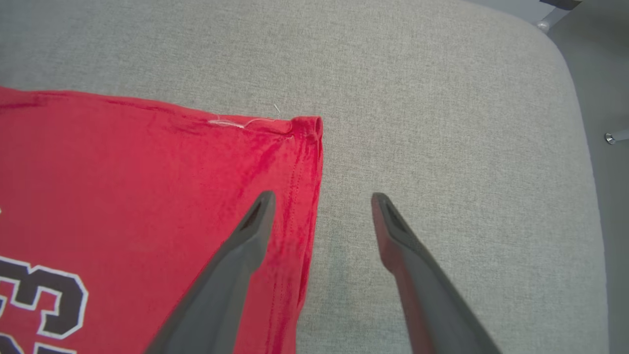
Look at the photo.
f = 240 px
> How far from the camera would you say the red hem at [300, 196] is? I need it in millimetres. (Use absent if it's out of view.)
178 millimeters
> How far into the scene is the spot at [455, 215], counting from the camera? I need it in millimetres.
193 millimeters
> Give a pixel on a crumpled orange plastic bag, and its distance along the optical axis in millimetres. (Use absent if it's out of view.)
absent
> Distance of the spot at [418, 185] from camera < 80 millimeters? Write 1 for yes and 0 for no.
0
